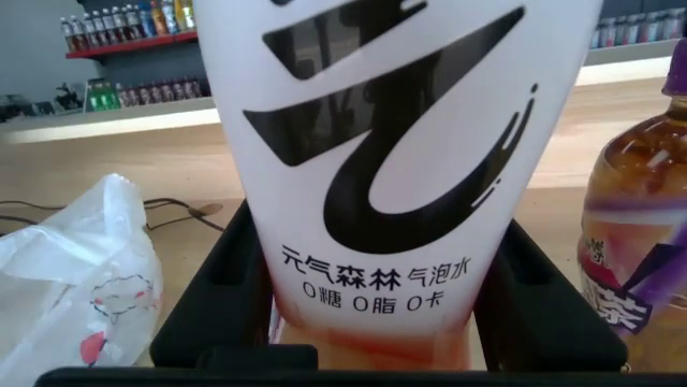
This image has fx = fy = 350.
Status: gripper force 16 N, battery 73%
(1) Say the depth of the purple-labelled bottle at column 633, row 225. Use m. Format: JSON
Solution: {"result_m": 0.137}
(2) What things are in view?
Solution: A white bottle with black writing, a black gripper, a white plastic bag, a bottle of brown drink, dark cables and shelves of bottled drinks.
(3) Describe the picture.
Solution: A black gripper holds a white bottle with a large black character on it, with a plastic bag on the left, a bottle of brown drink on the right and shelves of drinks behind.
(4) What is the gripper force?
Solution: 16 N
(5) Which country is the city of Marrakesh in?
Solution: Morocco
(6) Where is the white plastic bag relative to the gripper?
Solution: The white plastic bag is to the left of the black gripper.
